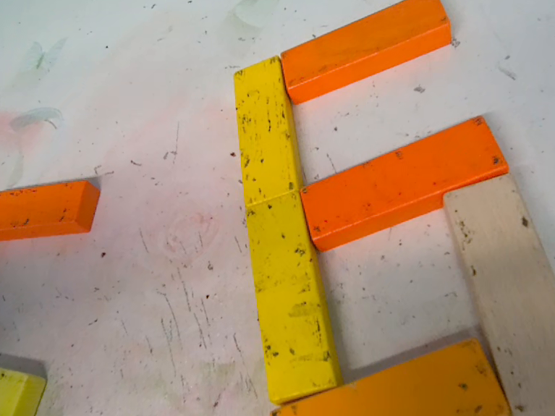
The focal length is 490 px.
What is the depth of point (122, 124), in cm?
33.6
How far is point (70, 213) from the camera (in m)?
0.296
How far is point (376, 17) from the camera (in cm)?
27.2
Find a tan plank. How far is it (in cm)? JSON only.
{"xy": [550, 385], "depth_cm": 17.0}
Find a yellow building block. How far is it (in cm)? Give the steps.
Location: (294, 318)
Endpoints: (267, 198), (307, 395)
Span in pixels = √((307 - 267)² + (395 - 198)²) = 201 px
Actual span ≈ 9.0 cm
Distance from the camera = focal length · actual span / span in pixels = 490 · 9.0 / 201 = 21.9 cm
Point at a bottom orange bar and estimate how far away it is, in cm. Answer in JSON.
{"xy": [434, 396], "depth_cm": 18.2}
